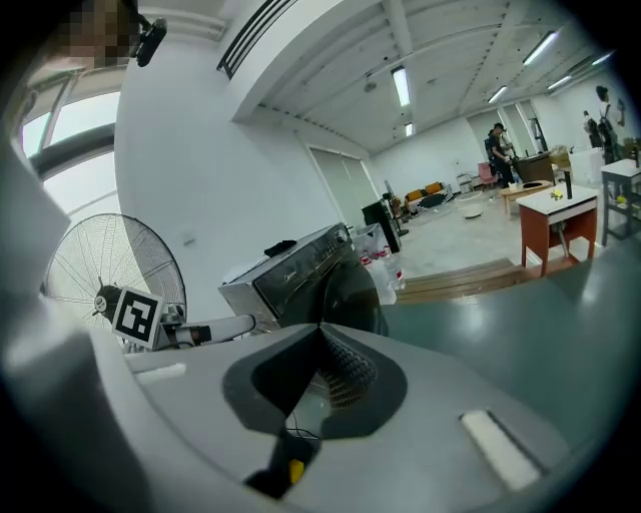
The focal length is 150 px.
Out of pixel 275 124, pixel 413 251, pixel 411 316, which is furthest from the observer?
pixel 413 251

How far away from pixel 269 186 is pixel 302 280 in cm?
135.4

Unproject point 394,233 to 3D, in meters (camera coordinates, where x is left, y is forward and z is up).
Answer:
(-1.398, 2.749, 0.346)

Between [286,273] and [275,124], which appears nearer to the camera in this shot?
[286,273]

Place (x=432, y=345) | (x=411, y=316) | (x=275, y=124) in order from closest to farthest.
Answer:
(x=432, y=345) < (x=411, y=316) < (x=275, y=124)

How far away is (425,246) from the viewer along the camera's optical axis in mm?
2434

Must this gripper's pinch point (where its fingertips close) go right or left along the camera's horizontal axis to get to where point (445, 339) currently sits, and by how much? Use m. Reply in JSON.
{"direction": "right", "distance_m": 0.743}

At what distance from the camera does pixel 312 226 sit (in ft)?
6.12

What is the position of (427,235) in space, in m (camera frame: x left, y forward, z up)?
(-2.228, 2.816, 0.336)

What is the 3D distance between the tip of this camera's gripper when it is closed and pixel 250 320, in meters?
0.14

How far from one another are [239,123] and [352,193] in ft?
9.02

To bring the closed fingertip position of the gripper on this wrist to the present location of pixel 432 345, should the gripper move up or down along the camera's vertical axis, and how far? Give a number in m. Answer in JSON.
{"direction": "down", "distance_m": 0.503}

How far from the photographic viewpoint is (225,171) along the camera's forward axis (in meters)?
1.13

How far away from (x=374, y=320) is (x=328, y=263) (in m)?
0.44

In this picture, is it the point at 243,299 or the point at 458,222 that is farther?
the point at 458,222

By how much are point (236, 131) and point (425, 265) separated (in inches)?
115.14

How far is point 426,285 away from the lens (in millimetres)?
1378

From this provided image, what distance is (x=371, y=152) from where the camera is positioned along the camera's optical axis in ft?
17.31

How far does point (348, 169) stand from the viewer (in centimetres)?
378.2

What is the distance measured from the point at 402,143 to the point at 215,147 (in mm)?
6125

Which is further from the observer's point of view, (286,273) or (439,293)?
(439,293)

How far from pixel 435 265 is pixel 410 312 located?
3.958ft

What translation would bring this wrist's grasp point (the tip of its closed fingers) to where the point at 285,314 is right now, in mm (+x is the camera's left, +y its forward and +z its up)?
(98, 314, -130)

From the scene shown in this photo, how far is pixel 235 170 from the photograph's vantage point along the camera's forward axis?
1.21 meters

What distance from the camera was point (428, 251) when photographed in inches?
87.35

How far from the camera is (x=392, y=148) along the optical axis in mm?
4837

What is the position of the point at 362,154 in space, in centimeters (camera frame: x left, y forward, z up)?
(-147.3, 488.6, 354.8)
